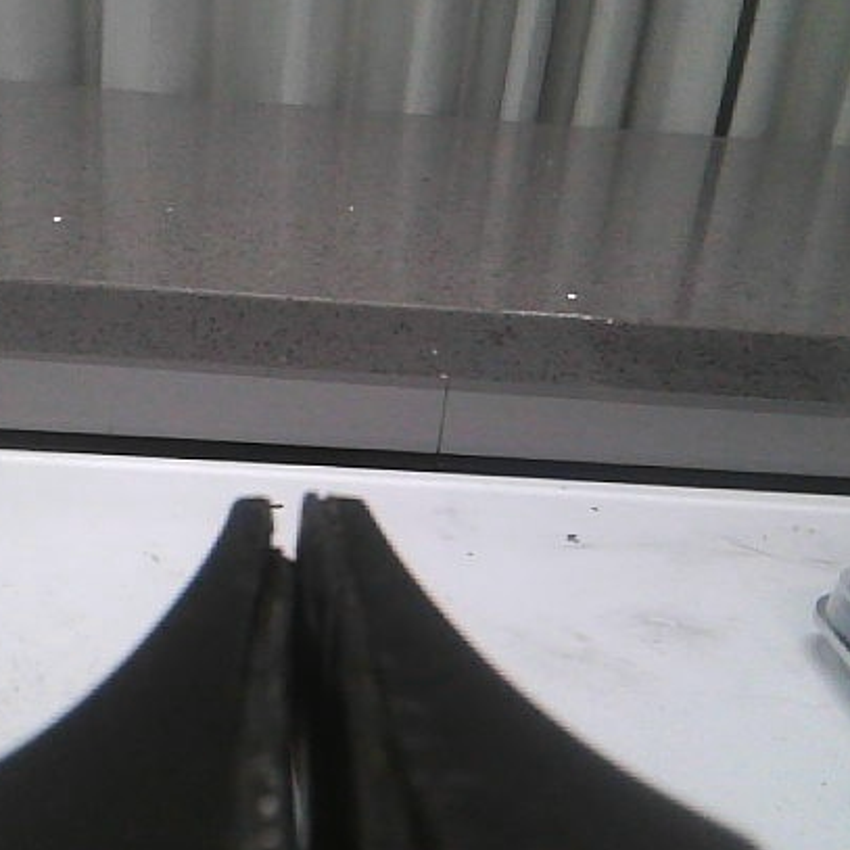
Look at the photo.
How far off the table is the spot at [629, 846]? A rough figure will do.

about 9in

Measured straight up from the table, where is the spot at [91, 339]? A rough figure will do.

about 3in

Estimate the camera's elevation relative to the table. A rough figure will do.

about 10in

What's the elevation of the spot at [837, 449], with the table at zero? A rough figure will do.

about 1in

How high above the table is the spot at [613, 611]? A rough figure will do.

about 0in

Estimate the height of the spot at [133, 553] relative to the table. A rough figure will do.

about 0in

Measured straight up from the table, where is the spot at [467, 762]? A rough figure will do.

about 9in

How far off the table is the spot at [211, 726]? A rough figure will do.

about 8in

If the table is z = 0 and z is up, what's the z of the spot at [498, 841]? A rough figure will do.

about 9in

